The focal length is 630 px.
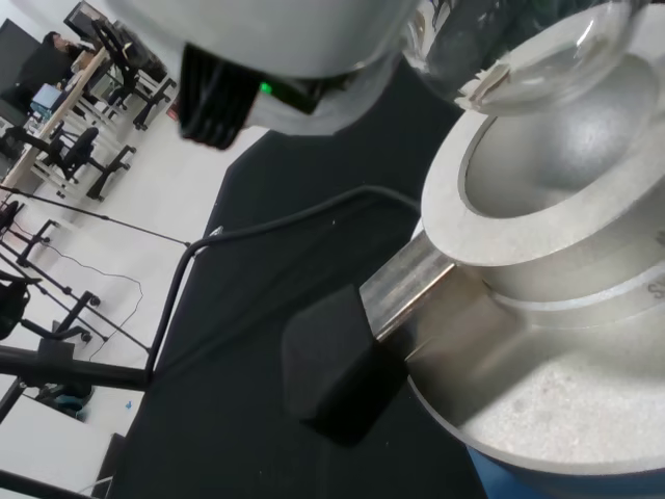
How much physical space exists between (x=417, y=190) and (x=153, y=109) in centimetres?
577.8

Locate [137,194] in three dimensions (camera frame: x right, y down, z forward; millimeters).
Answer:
(-1394, -393, 4495)

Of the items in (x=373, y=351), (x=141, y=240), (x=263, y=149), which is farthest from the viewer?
(x=141, y=240)

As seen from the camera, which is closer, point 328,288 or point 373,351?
point 373,351

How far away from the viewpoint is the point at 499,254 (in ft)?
0.461

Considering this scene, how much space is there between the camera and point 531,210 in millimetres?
165

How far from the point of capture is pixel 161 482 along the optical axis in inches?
17.76

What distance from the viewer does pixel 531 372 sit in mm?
150

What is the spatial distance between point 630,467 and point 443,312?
5.8cm

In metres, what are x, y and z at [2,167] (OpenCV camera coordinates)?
(-2.615, -0.651, 5.037)

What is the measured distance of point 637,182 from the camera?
4.93 inches

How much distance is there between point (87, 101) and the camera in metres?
5.539

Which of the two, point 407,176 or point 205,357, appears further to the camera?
point 205,357

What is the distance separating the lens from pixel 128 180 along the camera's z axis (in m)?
5.005

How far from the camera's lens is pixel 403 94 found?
0.541 meters

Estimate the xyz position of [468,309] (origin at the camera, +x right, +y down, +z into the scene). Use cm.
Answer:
(3.5, 1.5, 16.7)

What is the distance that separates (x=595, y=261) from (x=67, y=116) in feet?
19.099

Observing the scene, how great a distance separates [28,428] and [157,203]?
1840 millimetres

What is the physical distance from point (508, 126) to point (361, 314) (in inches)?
2.58

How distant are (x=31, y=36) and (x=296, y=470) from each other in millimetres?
5649

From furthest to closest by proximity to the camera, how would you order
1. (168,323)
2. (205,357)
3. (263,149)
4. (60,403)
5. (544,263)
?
(60,403) → (263,149) → (168,323) → (205,357) → (544,263)

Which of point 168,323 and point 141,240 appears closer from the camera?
point 168,323

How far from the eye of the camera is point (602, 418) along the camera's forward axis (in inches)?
5.16
